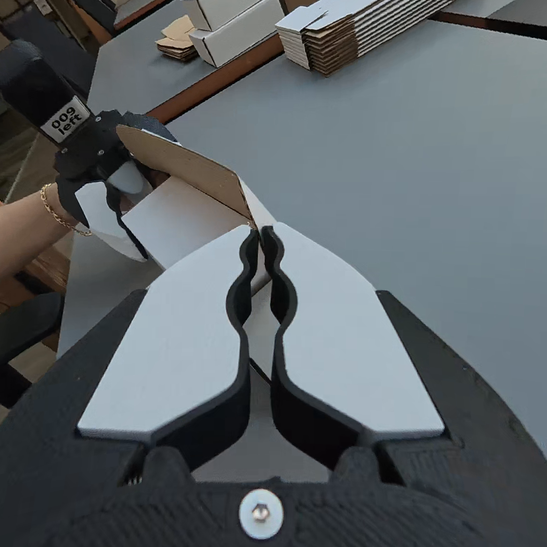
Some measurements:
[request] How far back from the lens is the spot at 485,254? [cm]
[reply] about 25.8 centimetres
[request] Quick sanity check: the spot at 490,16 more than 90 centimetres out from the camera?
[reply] nope
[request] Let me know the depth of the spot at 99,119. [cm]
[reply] about 32.4 centimetres
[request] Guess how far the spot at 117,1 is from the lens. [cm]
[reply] about 373.8 centimetres
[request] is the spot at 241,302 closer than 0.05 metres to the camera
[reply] nope
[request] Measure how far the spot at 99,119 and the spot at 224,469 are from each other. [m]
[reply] about 0.299 metres
